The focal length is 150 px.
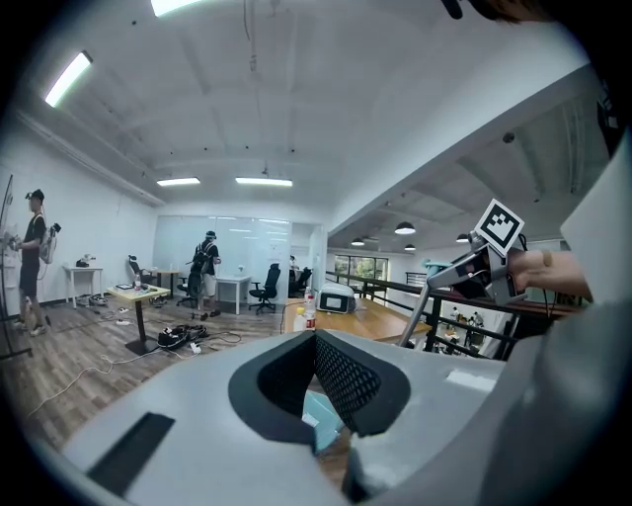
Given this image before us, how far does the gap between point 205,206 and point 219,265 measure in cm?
186.2

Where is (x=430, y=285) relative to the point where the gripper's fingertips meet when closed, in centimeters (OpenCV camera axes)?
(20.1, 0.3, 12.2)

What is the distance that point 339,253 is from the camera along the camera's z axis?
693.4 cm

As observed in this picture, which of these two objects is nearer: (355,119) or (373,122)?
(373,122)

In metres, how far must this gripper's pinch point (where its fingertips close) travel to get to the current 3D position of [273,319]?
3.171

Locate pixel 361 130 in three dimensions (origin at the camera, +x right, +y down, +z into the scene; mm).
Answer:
(896, -2404, 2351)

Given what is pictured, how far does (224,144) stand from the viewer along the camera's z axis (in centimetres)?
273.0

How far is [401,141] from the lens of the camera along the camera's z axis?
4.593ft

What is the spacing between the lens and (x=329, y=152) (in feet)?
10.255

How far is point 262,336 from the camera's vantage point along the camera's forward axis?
6.934 ft

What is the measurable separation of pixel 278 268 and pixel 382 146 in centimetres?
330.4

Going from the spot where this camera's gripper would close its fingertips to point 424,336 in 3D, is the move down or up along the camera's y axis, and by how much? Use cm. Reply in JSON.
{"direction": "down", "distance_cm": 54.3}

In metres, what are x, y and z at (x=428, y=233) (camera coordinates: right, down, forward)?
(5.593, -1.031, 6.393)

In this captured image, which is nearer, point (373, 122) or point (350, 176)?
point (373, 122)

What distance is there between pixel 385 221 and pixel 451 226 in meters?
3.012

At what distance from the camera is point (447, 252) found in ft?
18.684

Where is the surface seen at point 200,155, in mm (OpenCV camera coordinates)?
(-2889, -2490, 2801)

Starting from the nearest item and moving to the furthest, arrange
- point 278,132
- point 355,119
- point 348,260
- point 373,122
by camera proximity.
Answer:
point 373,122 < point 355,119 < point 278,132 < point 348,260

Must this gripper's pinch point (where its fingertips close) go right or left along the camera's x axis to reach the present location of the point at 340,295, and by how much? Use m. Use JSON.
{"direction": "right", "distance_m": 0.199}

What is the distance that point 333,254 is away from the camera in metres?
6.903

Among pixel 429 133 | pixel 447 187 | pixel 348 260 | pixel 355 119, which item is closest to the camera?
pixel 429 133

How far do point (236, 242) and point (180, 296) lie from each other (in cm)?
223.2

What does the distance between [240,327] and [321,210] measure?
3668 millimetres

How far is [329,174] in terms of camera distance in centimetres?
375.6

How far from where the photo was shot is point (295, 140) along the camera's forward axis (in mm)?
2782

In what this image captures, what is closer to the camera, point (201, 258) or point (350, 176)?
point (201, 258)

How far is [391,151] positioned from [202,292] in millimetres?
3917
